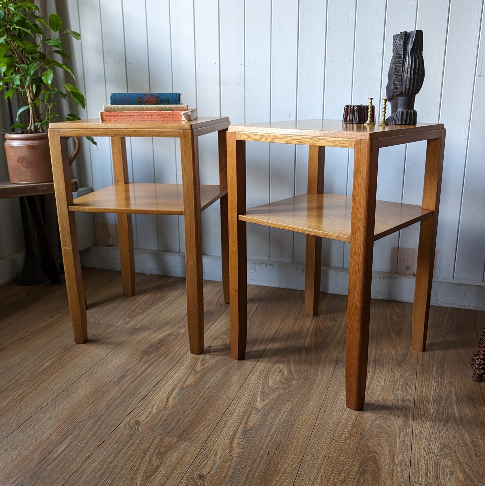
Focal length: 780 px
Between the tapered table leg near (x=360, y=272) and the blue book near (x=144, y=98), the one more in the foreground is the tapered table leg.
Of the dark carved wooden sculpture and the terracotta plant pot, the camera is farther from the terracotta plant pot.
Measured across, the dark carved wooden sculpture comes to 9 centimeters.
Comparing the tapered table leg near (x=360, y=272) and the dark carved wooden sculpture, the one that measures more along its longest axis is the tapered table leg.
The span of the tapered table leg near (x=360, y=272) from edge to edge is 5 centimeters.
